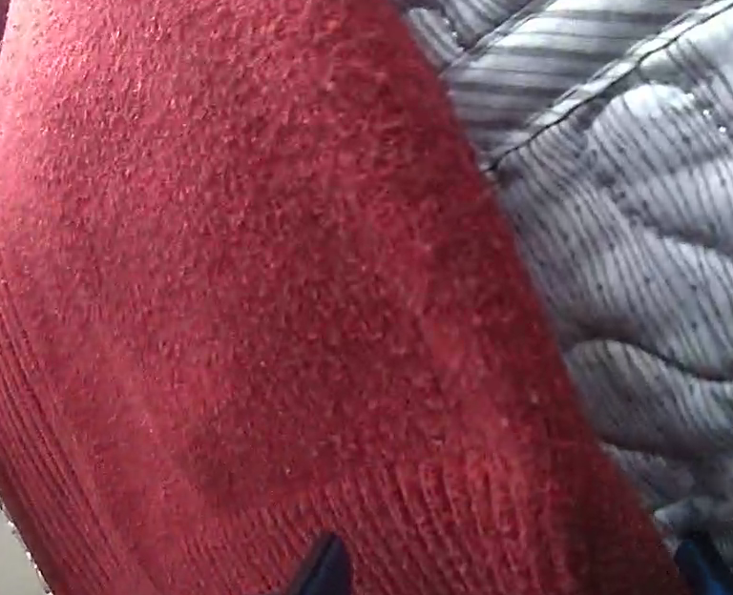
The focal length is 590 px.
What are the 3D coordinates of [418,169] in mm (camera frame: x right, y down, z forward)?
(7, -19, 85)

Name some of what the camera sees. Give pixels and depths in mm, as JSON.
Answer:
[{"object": "sweater", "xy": [224, 233], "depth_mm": 123}]

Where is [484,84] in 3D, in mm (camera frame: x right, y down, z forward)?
(16, -32, 81)

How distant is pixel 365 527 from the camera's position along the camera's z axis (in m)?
0.12

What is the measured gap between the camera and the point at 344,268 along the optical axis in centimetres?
10.2

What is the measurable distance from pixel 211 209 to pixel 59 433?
189 millimetres

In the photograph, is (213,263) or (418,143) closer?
(418,143)

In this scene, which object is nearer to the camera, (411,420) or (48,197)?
(411,420)

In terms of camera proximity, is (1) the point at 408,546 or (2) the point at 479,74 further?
(1) the point at 408,546

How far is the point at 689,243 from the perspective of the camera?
68 millimetres

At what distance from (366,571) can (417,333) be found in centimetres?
6.3

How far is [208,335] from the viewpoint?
13.9cm

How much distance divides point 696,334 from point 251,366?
9.3 cm

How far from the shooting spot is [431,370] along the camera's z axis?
0.10 m

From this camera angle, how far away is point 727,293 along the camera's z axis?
0.07 meters

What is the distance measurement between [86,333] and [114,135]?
8.2 centimetres

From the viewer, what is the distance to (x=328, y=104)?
3.61 inches

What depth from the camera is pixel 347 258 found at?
101 mm
